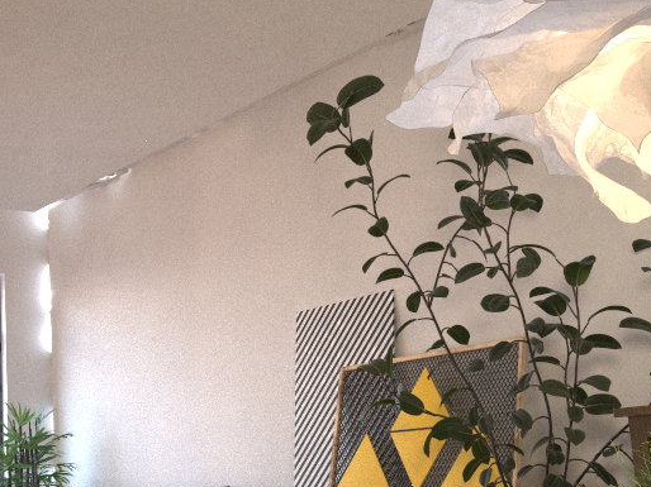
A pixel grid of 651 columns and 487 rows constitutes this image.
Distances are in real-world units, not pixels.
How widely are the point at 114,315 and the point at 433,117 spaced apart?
7.33m

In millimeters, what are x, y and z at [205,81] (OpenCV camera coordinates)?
(-750, -1015, 7029)

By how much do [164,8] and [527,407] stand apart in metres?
2.83

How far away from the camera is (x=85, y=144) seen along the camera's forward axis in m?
8.17

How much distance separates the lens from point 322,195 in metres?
7.32

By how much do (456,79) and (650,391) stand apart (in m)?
3.42

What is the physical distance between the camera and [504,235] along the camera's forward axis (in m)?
6.06

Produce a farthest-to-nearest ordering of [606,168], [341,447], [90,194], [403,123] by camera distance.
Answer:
[90,194] → [341,447] → [606,168] → [403,123]

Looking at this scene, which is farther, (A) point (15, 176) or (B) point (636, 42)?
(A) point (15, 176)

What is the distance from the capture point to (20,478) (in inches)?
350

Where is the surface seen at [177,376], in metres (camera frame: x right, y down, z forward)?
(-1.13, 1.02, 8.56)

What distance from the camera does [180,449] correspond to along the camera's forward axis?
8467 millimetres

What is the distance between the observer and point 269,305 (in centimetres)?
770

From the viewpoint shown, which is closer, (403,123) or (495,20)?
(495,20)

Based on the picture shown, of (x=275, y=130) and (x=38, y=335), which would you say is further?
(x=38, y=335)

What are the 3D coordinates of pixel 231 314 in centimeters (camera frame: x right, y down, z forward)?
(-68, 51, 806)

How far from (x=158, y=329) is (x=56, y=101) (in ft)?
7.58

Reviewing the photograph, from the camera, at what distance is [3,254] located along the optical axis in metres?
10.2

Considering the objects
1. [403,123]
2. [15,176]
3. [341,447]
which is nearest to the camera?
[403,123]

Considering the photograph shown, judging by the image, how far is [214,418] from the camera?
813cm

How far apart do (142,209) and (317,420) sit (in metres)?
2.89

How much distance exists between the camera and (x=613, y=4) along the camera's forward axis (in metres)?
1.98

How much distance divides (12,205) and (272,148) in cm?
312
